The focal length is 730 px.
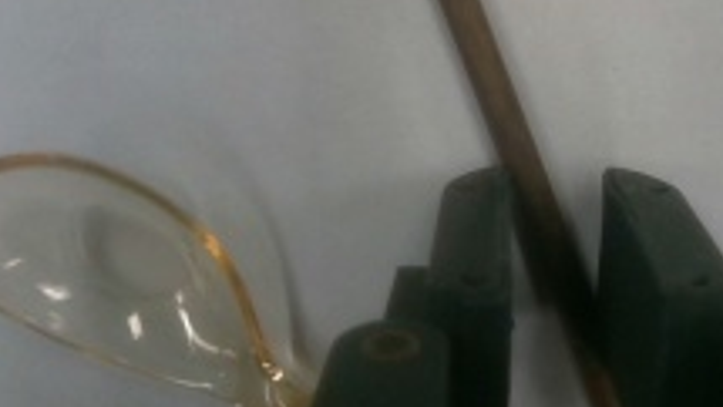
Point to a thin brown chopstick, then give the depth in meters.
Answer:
(482,58), 0.106 meters

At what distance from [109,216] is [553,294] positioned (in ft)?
0.219

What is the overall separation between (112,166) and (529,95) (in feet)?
0.204

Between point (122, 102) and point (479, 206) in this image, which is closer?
point (479, 206)

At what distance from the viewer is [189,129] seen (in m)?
0.113

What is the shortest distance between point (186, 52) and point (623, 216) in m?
0.067

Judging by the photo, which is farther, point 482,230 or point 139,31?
point 139,31

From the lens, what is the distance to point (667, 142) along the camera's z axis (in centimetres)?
10.5

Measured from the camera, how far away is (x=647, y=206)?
80 mm

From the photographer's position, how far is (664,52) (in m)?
0.103

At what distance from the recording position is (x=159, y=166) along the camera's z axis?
4.49 inches

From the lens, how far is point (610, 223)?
0.281 feet

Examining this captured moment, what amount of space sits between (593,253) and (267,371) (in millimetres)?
52

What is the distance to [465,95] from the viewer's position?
10.7cm

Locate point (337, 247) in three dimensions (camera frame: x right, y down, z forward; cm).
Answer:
(-0.3, 0.7, 11.3)

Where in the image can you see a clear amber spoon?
(99,280)

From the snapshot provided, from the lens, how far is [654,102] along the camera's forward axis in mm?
104

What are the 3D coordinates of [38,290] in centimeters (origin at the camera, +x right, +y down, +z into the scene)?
(-4.7, 1.3, 11.9)
